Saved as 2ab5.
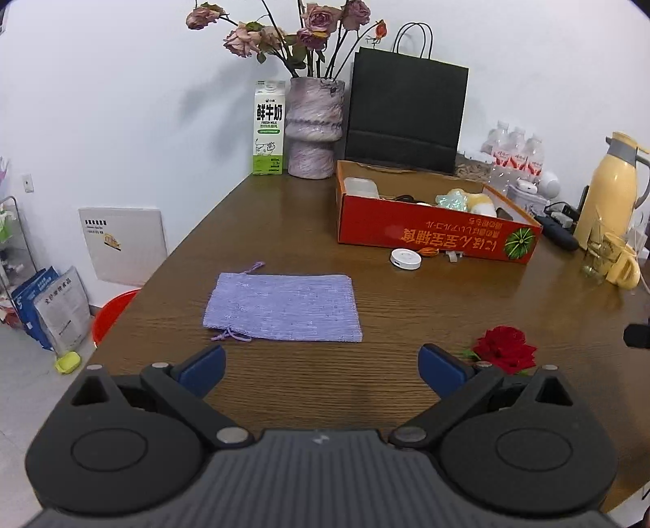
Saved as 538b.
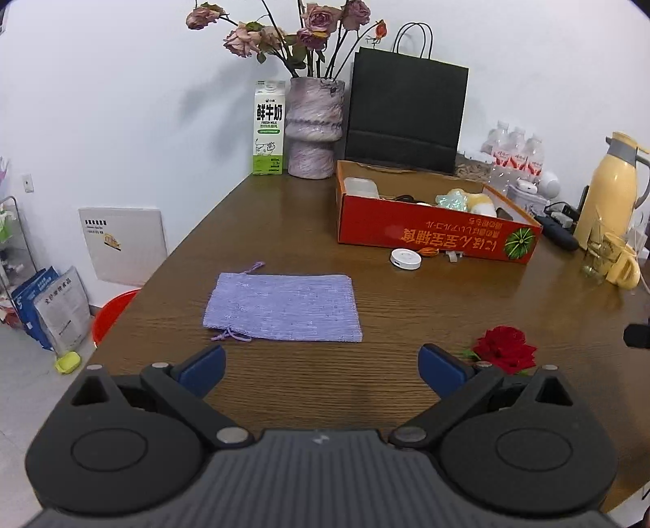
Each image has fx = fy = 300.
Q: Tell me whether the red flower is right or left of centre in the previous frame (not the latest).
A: right
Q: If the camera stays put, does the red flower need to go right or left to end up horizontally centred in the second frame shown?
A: left
